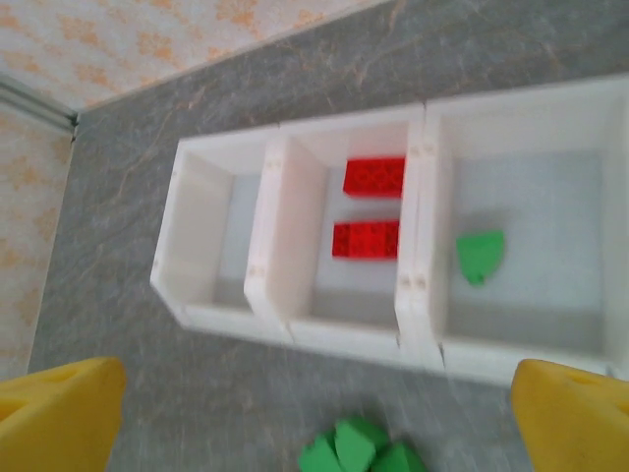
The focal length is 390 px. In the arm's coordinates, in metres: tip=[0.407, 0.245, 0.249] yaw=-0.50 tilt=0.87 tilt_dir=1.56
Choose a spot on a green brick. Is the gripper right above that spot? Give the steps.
Green brick: at (398, 457)
Spot straight below the gripper: (458, 357)
Error right in the picture ≈ -0.053 m
Error up in the picture ≈ -0.070 m
Picture right, in the arm's axes = (cos(yaw), sin(yaw)) = (cos(-0.50), sin(-0.50)) = (0.878, -0.479)
Picture up, in the arm's axes = (-sin(yaw), cos(yaw)) = (0.479, 0.878)
Move = error right * picture right + error up * picture up = -0.053 * (0.878, -0.479) + (-0.070) * (0.479, 0.878) = (-0.080, -0.036) m
Goal = tip + move = (0.407, 0.245) + (-0.080, -0.036) = (0.327, 0.209) m
Distance to move = sqrt((-0.080)^2 + (-0.036)^2) = 0.088 m
Lined up (within 0.02 m)? 0.088 >= 0.02, so no
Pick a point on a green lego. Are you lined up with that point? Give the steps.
Green lego: at (479, 250)
Spot straight below the gripper: (458, 357)
Error right in the picture ≈ 0.019 m
Error up in the picture ≈ 0.072 m
Picture right, in the arm's axes = (cos(yaw), sin(yaw)) = (cos(-0.50), sin(-0.50)) = (0.878, -0.479)
Picture up, in the arm's axes = (-sin(yaw), cos(yaw)) = (0.479, 0.878)
Move = error right * picture right + error up * picture up = 0.019 * (0.878, -0.479) + 0.072 * (0.479, 0.878) = (0.051, 0.054) m
Goal = tip + move = (0.407, 0.245) + (0.051, 0.054) = (0.458, 0.299) m
Distance to move = sqrt(0.051^2 + 0.054^2) = 0.074 m
Lined up (within 0.02 m)? 0.074 >= 0.02, so no
